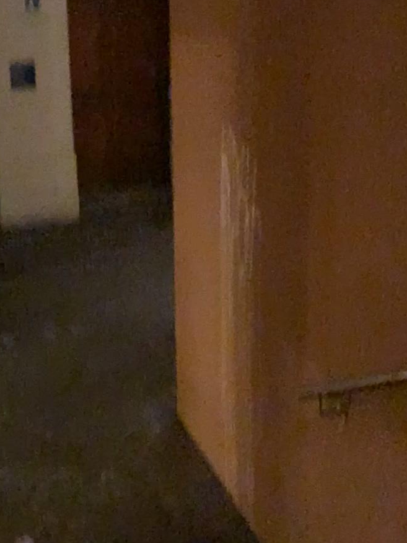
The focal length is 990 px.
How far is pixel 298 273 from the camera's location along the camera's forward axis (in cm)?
334

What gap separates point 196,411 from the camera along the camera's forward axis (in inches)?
188

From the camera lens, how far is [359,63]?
278cm

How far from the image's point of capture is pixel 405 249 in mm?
2612

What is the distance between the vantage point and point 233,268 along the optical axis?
3936mm

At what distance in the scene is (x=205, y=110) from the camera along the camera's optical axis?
166 inches

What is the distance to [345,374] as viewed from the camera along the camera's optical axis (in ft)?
9.98

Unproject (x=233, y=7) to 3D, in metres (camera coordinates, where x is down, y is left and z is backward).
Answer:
(-1.00, -0.11, -3.78)

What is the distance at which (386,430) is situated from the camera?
2796mm

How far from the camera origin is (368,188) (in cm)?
280
